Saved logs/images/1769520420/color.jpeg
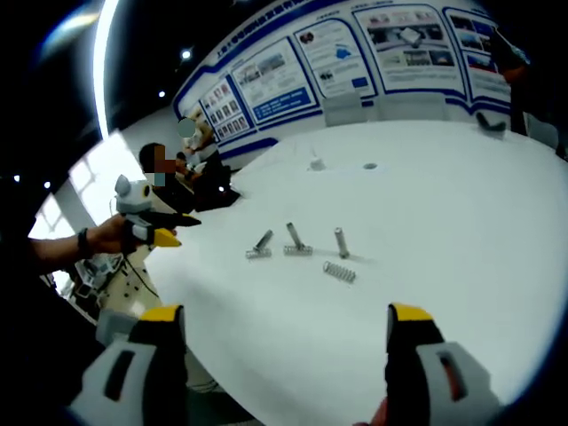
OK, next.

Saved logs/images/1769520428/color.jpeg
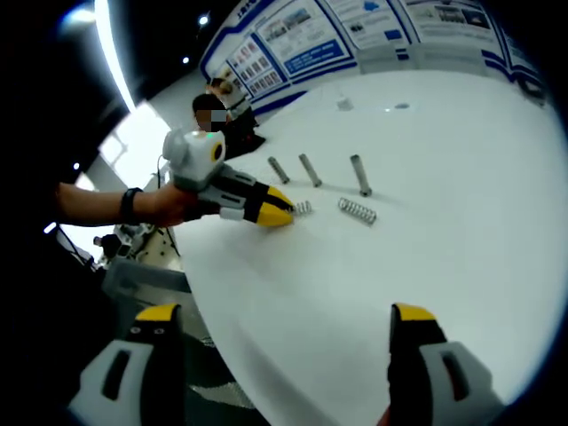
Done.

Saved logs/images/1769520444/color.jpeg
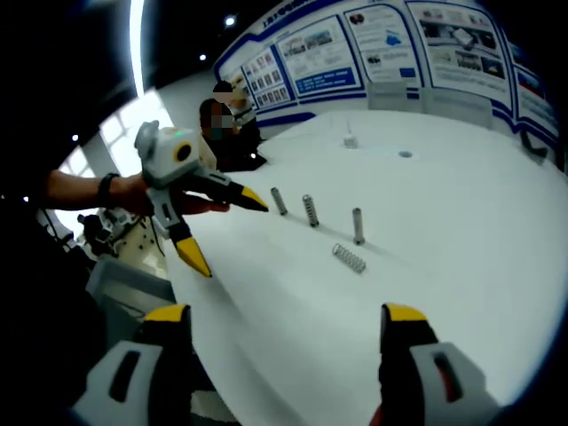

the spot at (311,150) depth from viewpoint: 0.58 meters.
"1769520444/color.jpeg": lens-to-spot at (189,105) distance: 3.33 meters.
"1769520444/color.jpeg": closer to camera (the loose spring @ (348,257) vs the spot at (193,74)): The loose spring @ (348,257).
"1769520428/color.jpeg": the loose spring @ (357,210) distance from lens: 0.21 meters.
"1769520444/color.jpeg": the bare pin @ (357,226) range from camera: 0.23 meters.
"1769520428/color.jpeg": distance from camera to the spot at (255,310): 0.20 meters.
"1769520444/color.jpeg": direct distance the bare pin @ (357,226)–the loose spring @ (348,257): 0.04 meters.
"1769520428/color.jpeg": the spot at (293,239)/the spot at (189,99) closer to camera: The spot at (293,239).
